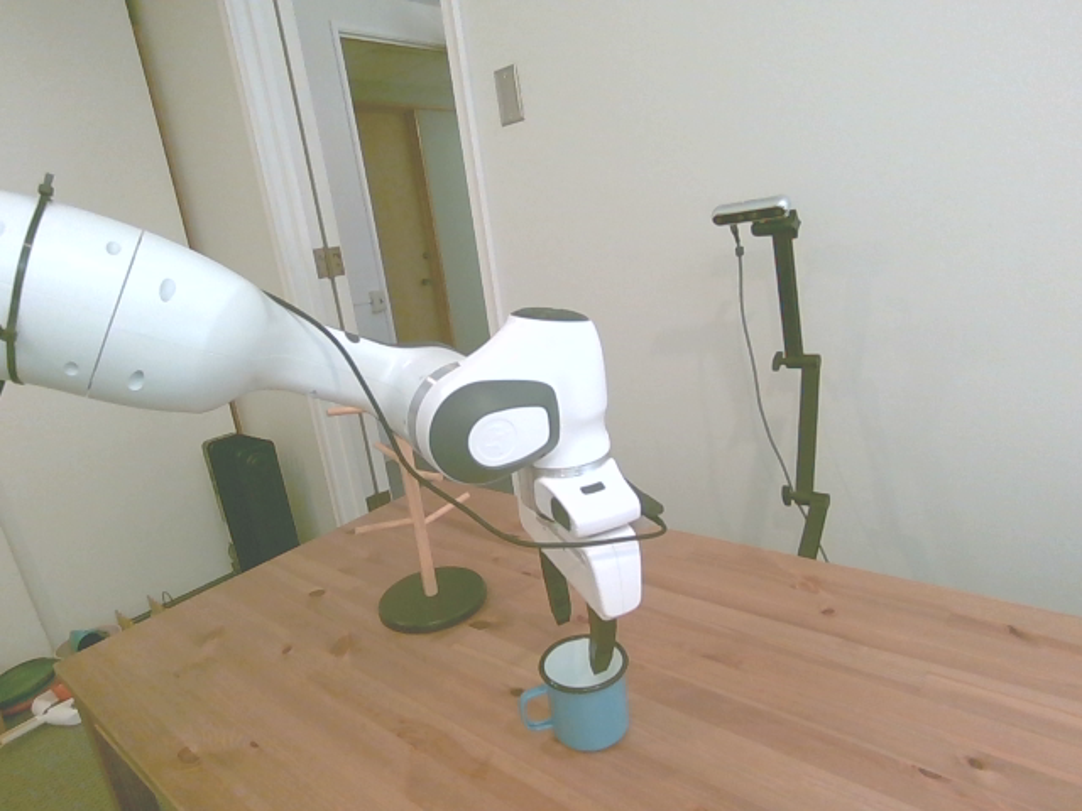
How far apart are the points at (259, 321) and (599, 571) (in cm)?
32.0
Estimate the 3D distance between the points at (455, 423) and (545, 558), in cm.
25.7
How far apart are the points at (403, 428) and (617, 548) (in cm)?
20.7
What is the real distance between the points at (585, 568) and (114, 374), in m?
0.381
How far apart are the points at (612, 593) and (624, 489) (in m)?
0.088
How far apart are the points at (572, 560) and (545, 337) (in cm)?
20.8
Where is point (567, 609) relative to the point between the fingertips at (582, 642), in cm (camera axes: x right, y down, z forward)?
-1.4, -2.5, 3.2
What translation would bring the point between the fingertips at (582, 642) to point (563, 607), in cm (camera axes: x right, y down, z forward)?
-1.8, -2.8, 2.9
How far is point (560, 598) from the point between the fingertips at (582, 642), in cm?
5.0
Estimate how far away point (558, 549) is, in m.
0.636
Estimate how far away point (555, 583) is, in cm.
70.3
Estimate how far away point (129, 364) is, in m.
0.385
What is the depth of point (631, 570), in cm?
56.0
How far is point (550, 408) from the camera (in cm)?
53.5
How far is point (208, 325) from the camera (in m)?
0.402
